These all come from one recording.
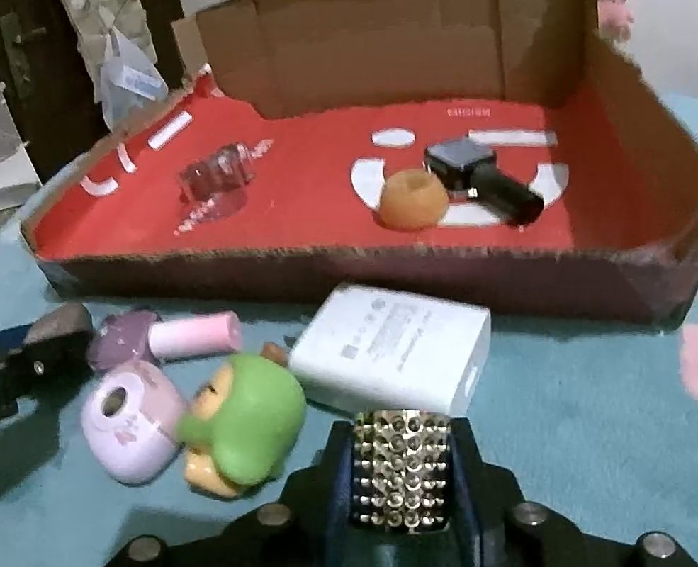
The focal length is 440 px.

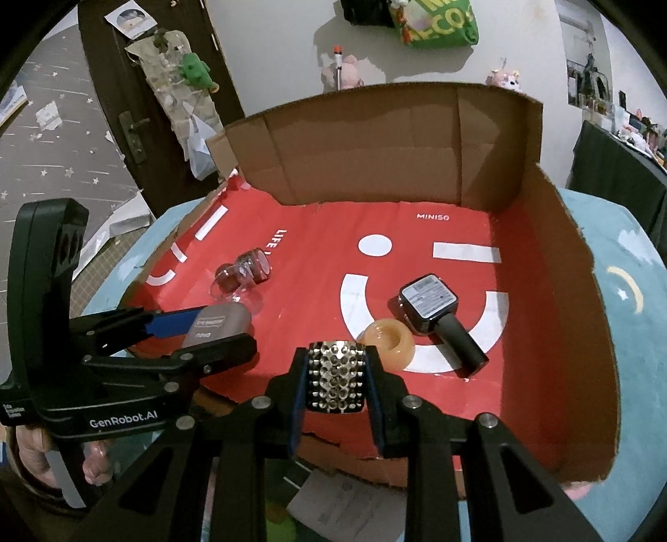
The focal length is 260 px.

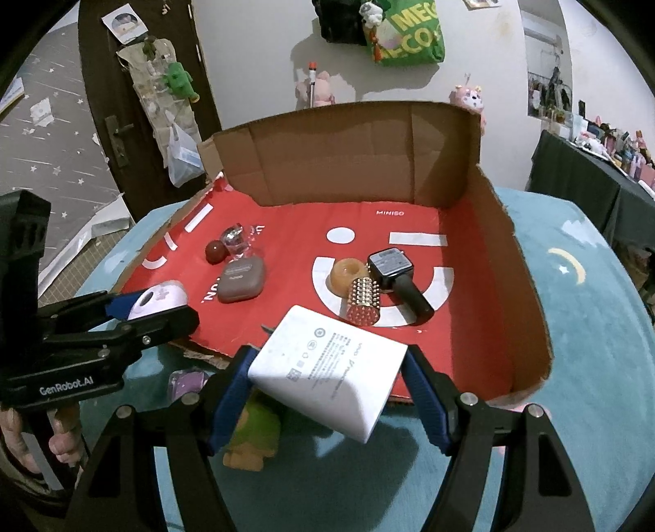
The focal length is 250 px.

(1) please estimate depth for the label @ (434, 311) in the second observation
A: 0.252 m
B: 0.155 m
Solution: B
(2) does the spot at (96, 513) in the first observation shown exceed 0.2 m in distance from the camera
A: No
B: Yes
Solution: A
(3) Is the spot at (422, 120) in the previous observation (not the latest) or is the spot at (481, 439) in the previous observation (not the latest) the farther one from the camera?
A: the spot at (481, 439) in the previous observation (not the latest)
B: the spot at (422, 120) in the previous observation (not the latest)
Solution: B
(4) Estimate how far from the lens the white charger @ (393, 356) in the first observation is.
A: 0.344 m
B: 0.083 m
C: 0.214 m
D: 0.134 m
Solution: D
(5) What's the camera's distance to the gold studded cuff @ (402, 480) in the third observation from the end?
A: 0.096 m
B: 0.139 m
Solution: A
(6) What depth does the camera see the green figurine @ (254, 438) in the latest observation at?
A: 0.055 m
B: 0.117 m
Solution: B
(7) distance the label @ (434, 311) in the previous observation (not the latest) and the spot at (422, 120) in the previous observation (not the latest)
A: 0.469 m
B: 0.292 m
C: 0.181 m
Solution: C
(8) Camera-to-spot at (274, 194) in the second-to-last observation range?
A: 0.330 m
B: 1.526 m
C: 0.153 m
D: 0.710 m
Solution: A
